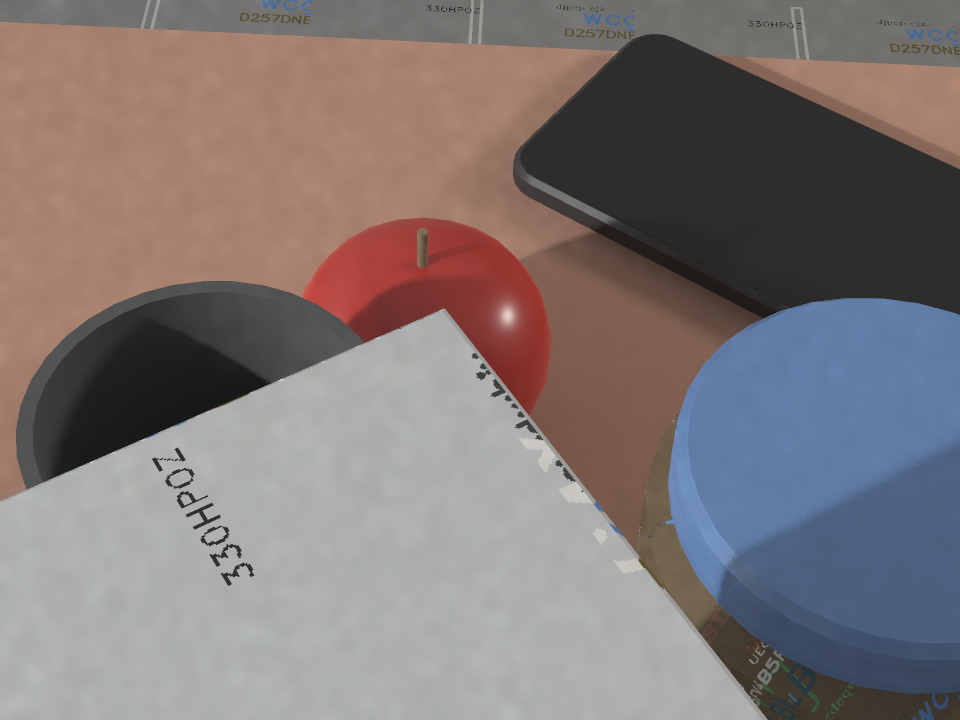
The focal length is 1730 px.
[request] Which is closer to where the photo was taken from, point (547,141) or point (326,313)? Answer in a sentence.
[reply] Between point (326,313) and point (547,141), the nearer to the camera turns out to be point (326,313).
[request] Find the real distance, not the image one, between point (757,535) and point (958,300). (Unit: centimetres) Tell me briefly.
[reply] The straight-line distance between point (757,535) and point (958,300) is 17.9 cm.
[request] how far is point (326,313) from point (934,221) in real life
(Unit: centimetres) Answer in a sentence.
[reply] The vector from point (934,221) to point (326,313) has a length of 20.4 cm.
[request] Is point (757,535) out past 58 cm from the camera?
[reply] nope
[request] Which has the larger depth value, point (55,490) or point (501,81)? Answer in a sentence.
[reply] In terms of distance to the camera, between point (55,490) and point (501,81) the larger belongs to point (501,81).
